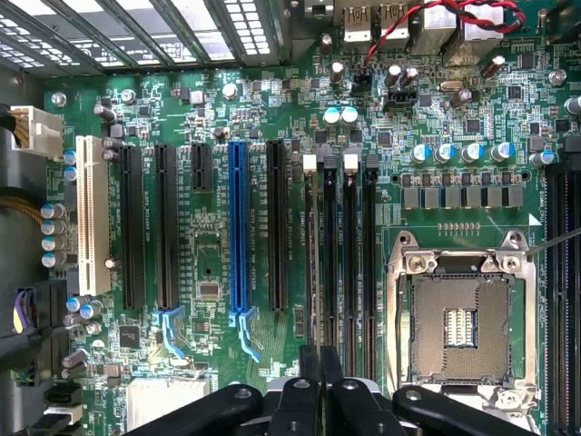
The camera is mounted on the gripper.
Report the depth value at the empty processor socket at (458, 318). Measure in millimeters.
188 millimeters.
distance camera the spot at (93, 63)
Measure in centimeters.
19.1 centimeters.
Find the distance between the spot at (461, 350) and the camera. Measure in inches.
7.4 inches.
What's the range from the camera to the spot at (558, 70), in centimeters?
18.1 centimeters.
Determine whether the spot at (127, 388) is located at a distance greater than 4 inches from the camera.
Yes.
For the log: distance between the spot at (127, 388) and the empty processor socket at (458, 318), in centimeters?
18.5 centimeters.
